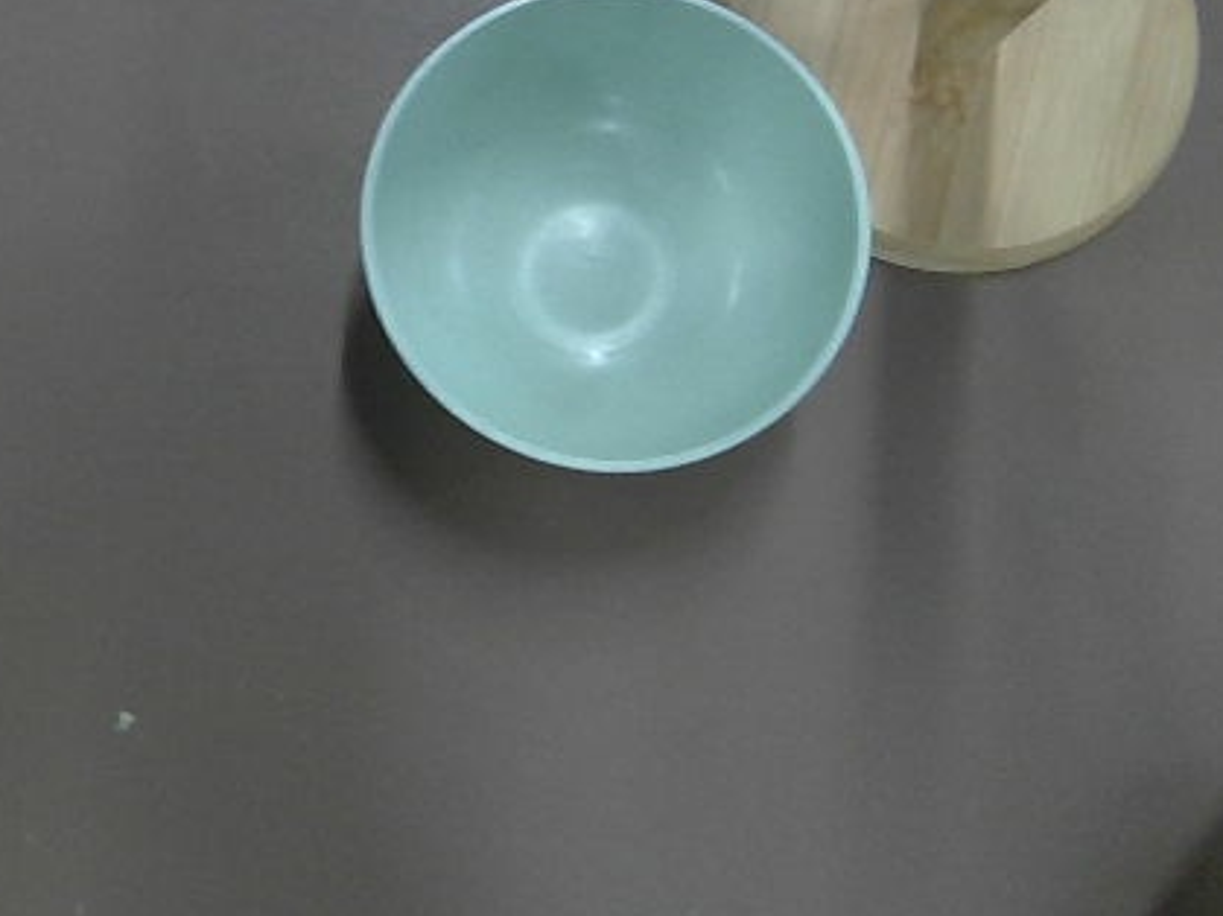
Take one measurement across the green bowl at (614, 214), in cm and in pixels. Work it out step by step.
True size: about 13.3 cm
Opposite edges: (363, 227), (868, 227)
Apparent size = 868 - 363 = 505 px
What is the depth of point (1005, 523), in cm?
39.5
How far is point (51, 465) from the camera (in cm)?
40.0
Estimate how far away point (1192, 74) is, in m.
0.411
